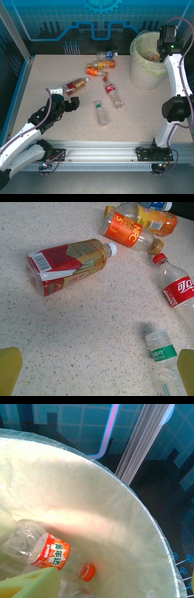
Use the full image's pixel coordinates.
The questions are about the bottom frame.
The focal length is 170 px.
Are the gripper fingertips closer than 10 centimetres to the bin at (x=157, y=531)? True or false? true
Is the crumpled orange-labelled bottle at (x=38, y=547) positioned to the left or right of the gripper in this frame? left
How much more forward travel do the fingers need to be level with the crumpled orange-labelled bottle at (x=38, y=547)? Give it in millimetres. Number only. 138
